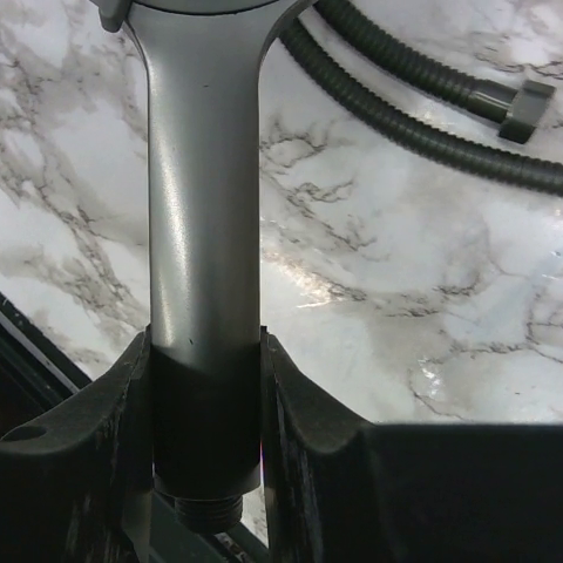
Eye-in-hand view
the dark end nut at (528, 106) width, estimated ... 1.2 cm
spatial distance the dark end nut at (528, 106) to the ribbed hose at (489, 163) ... 2.7 cm
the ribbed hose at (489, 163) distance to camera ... 20.2 cm
